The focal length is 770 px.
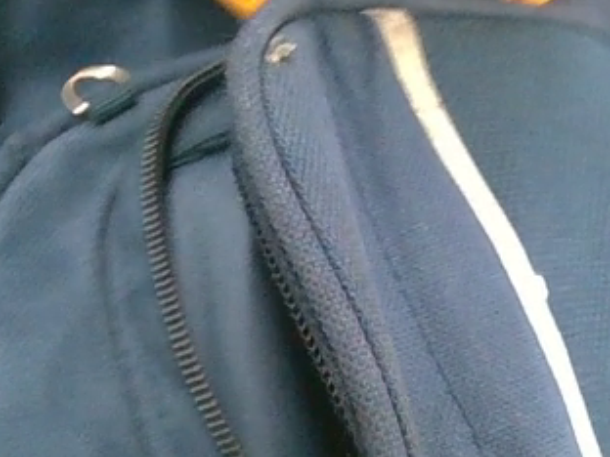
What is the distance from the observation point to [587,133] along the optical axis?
6.42 inches

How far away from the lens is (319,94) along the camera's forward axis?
118 millimetres

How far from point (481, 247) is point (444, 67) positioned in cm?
3.8

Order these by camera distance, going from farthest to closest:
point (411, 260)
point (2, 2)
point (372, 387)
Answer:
point (2, 2) > point (411, 260) > point (372, 387)

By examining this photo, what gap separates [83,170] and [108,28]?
1.65 inches

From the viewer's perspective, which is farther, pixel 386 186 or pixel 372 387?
pixel 386 186

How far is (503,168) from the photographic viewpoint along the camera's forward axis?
0.478ft

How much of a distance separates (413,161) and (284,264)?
47 millimetres

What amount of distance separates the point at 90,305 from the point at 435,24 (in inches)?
3.30

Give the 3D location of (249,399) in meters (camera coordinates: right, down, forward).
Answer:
(-0.009, 0.029, 0.132)

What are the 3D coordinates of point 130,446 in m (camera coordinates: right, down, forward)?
(-0.028, 0.036, 0.129)

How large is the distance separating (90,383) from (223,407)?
22 mm

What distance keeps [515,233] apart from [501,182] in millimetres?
11

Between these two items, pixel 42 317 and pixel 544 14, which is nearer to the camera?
pixel 42 317

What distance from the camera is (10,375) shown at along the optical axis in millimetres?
130

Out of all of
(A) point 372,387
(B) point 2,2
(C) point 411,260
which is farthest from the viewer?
(B) point 2,2

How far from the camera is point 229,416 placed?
0.131 meters

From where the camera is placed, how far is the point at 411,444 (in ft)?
0.282

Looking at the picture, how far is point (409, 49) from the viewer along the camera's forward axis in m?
0.145

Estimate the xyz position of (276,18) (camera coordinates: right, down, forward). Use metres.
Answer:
(-0.004, -0.032, 0.120)

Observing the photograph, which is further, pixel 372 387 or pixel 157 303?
pixel 157 303

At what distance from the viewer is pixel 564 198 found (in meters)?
0.151

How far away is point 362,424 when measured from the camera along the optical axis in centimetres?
8.6
